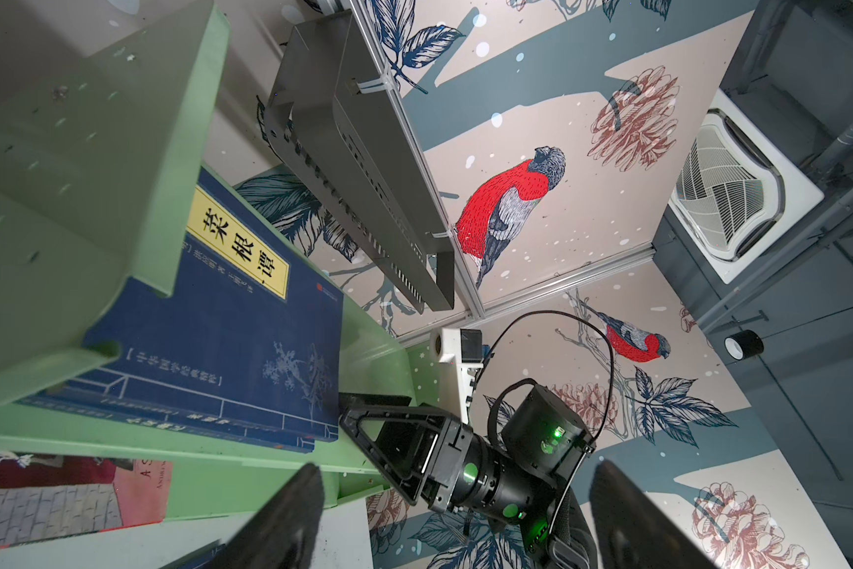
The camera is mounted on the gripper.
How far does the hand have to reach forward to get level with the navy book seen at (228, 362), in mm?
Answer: About 90 mm
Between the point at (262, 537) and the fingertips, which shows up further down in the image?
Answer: The point at (262, 537)
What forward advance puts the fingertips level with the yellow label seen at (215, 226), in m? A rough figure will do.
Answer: About 0.14 m
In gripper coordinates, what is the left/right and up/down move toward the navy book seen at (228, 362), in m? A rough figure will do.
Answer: 0.13 m left and 0.04 m down
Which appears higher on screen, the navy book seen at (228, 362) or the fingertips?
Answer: The navy book seen at (228, 362)
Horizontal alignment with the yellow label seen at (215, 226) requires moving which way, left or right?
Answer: Left
